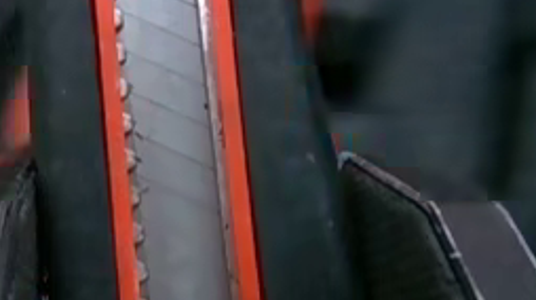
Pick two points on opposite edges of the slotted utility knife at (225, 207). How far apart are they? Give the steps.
Real size ≈ 3.0 cm
Edge pixels: (40, 206), (342, 208)
Size in pixels = √((342 - 40)² + (208 - 206)²) = 302 px
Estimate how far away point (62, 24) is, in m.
0.091
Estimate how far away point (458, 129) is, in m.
0.223
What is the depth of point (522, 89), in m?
0.230
